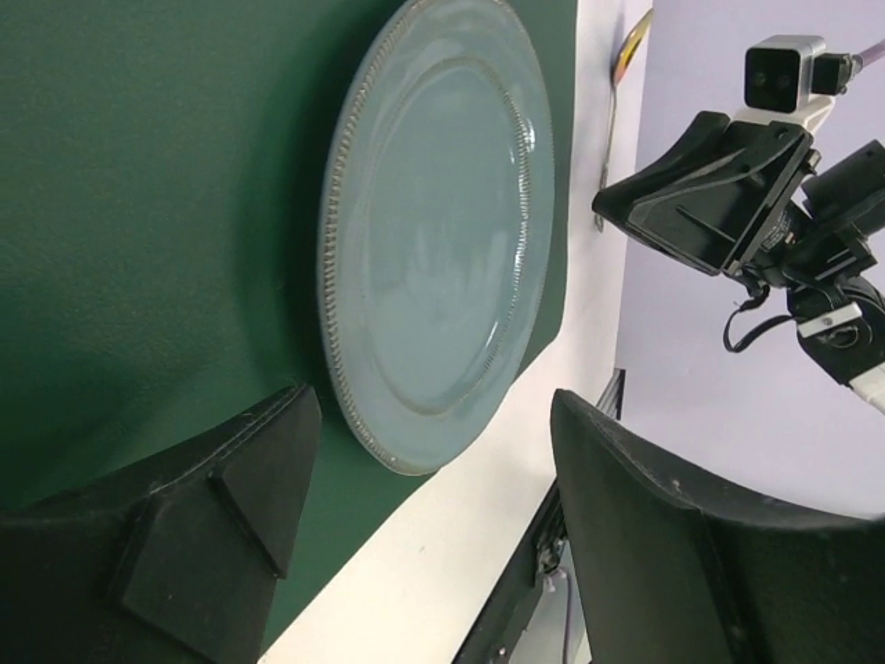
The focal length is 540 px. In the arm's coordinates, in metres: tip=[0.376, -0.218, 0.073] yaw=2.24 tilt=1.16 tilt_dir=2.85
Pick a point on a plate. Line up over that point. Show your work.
Plate: at (437, 217)
Where the gripper would land: (258, 353)
Gap right in the picture: about 0.106 m
Gap up in the picture: about 0.034 m
Picture right, in the arm's axes = (cos(yaw), sin(yaw)) = (cos(2.24), sin(2.24)) = (-0.620, 0.784)
Picture up, in the arm's axes = (-sin(yaw), cos(yaw)) = (-0.784, -0.620)
Move = gap right * picture right + gap up * picture up = 0.106 * (-0.620, 0.784) + 0.034 * (-0.784, -0.620) = (-0.092, 0.062) m
New position = tip + move = (0.376, -0.218) + (-0.092, 0.062) = (0.284, -0.156) m
Length of the move = sqrt((-0.092)^2 + 0.062^2) = 0.111 m
Already lined up (within 0.02 m)? 0.111 >= 0.02, so no
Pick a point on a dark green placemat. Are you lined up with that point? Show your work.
Dark green placemat: at (170, 123)
Where the gripper would land: (258, 353)
Gap right in the picture: about -0.022 m
Gap up in the picture: about 0.071 m
Picture right, in the arm's axes = (cos(yaw), sin(yaw)) = (cos(2.24), sin(2.24)) = (-0.620, 0.784)
Picture up, in the arm's axes = (-sin(yaw), cos(yaw)) = (-0.784, -0.620)
Move = gap right * picture right + gap up * picture up = -0.022 * (-0.620, 0.784) + 0.071 * (-0.784, -0.620) = (-0.042, -0.061) m
New position = tip + move = (0.376, -0.218) + (-0.042, -0.061) = (0.334, -0.279) m
Length of the move = sqrt((-0.042)^2 + (-0.061)^2) = 0.074 m
Lined up (within 0.02 m)? 0.074 >= 0.02, so no
